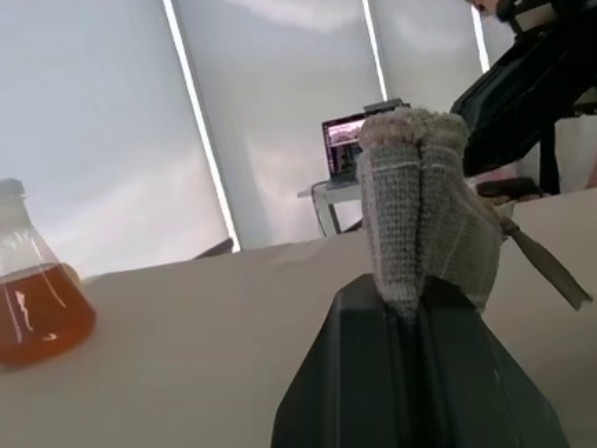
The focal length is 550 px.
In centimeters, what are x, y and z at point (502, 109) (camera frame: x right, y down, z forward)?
(6.6, -3.7, 17.4)

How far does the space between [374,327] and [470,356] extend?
13mm

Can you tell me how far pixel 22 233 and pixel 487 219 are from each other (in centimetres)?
51.4

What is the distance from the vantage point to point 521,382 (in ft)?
0.21

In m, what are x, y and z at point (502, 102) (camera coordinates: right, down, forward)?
(0.067, -0.040, 0.175)

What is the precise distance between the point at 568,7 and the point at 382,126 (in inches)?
5.11

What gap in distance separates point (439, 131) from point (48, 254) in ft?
1.71

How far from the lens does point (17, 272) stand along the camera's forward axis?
0.51 m

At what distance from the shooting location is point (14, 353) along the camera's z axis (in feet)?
1.68

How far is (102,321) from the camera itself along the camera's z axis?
23.49 inches

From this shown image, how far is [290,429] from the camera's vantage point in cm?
6.4

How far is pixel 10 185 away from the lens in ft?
1.70

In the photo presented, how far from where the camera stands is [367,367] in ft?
0.21

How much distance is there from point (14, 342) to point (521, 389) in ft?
1.76

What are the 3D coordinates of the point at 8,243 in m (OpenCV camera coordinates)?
(-0.262, 0.018, 0.511)

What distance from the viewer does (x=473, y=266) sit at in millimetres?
96

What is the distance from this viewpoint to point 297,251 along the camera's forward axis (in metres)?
0.71

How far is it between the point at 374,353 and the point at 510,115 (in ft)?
0.44
